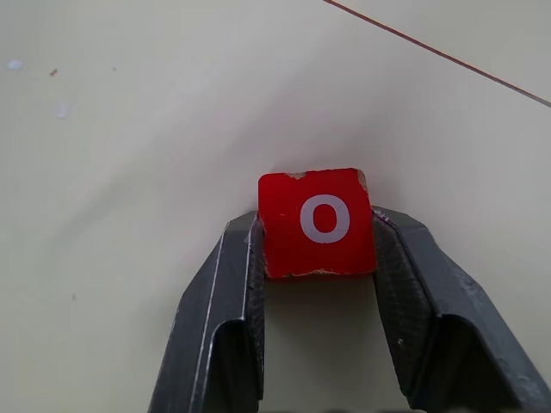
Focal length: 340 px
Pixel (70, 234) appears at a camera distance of 4.0 inches.
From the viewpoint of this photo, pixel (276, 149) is 4.3 inches away.
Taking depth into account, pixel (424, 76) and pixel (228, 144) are 2.8 inches apart.
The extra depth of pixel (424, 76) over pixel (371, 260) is 1.1 inches.
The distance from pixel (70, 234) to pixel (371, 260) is 3.5 inches.
